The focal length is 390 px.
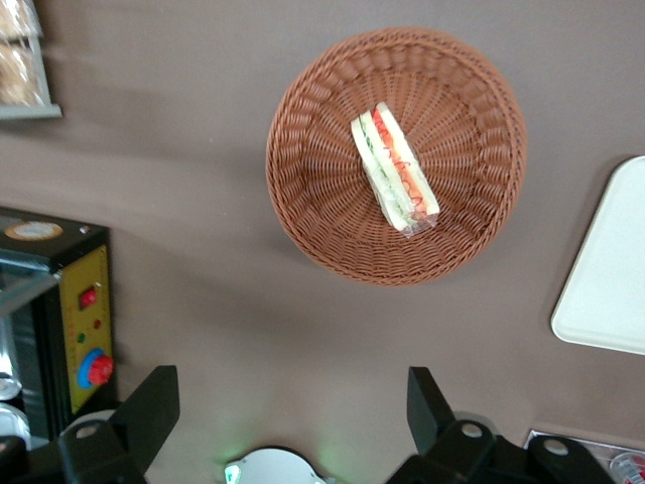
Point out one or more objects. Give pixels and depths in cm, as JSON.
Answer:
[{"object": "basket", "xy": [302, 193], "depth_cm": 50.5}, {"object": "tray", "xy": [605, 292], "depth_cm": 53.3}]

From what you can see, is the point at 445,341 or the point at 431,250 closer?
the point at 431,250

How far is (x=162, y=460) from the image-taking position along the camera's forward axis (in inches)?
28.80

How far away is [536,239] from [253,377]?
47.5 centimetres

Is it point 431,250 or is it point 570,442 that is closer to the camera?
point 570,442

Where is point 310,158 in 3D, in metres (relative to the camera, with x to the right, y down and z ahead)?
(-0.018, -0.112, 0.497)

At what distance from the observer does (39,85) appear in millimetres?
482

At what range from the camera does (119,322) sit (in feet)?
2.055

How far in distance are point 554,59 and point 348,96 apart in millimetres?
237

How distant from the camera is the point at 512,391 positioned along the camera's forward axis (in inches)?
23.90

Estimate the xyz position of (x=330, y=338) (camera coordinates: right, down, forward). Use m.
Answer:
(0.007, 0.140, 0.601)

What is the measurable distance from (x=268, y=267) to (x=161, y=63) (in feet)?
0.975

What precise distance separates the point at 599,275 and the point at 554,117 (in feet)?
0.737

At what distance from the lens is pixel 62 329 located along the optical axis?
0.496 meters

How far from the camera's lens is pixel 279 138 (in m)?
0.450

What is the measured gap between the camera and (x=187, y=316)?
0.611 meters

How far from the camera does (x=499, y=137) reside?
1.449ft

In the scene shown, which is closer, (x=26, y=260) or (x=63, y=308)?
(x=26, y=260)
